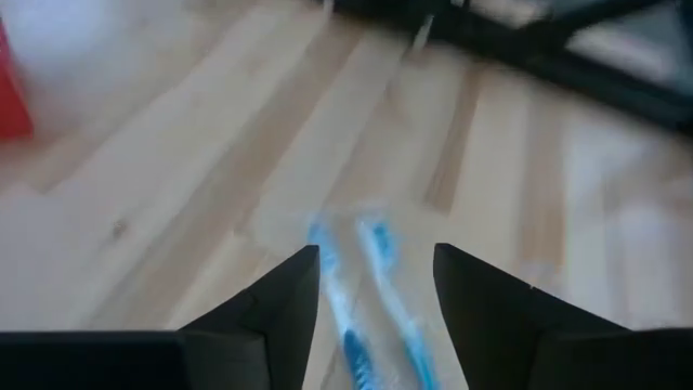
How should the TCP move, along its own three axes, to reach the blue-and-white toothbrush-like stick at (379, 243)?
Right by 1.0 centimeters, down by 5.2 centimeters, forward by 11.3 centimeters.
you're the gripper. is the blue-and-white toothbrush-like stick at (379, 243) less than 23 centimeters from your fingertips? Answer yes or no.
Yes.
